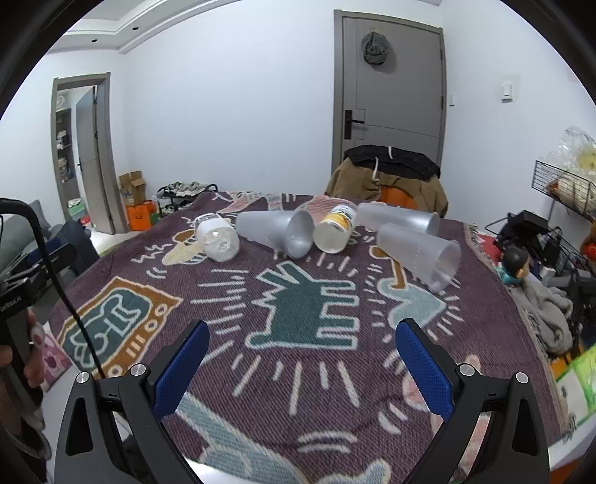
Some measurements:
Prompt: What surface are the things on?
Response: A table with a patterned cloth

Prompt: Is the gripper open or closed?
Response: The gripper is open.

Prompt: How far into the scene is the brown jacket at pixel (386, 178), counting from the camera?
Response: 104.2 centimetres

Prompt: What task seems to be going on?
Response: Picking up or arranging cups and bottles

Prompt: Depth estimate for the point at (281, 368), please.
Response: 22.0 centimetres

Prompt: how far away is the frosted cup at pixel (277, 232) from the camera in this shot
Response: 37.4 centimetres

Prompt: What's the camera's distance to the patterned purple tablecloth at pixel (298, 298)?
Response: 31.8 centimetres

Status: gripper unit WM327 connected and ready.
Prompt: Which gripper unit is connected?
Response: The connected gripper unit is WM327.

